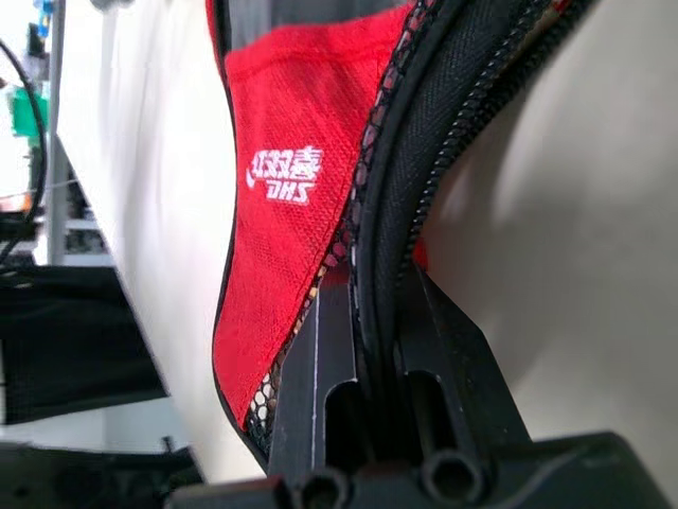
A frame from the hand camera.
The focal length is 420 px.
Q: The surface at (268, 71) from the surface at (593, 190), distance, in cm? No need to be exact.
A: ~10 cm.
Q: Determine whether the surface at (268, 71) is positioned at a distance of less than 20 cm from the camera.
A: Yes.
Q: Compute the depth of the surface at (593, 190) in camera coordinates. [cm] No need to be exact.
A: ~8 cm.
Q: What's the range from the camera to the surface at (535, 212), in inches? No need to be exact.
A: ~3 in.
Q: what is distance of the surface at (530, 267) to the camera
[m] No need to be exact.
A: ~0.08 m.
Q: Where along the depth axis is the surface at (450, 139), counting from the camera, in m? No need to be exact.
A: ~0.07 m.
